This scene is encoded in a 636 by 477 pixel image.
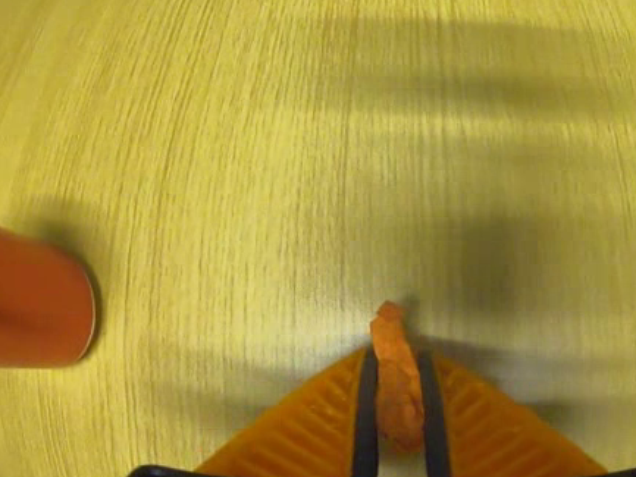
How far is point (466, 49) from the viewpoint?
0.187 metres

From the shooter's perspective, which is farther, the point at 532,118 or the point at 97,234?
the point at 97,234

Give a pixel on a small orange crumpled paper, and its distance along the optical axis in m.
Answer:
(394,364), 0.135 m

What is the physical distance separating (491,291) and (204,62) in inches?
6.99

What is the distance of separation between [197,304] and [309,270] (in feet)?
0.158

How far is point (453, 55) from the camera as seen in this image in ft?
0.616

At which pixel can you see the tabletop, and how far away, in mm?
(485,71), 182 mm

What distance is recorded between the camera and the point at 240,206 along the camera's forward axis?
0.187 meters

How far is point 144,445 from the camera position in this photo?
0.172 metres

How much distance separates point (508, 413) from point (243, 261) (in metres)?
0.115

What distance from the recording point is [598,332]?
0.147 m

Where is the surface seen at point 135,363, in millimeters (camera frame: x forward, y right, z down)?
(180, -78, 61)

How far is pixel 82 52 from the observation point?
9.09 inches

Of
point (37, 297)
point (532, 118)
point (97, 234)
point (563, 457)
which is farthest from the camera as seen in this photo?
point (97, 234)

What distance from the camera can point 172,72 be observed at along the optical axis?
21.4 cm

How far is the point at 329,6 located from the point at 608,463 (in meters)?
0.267

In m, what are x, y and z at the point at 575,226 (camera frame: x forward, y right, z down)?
(0.158, 0.097, -0.003)

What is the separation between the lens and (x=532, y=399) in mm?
147

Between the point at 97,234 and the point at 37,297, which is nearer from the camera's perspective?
the point at 37,297
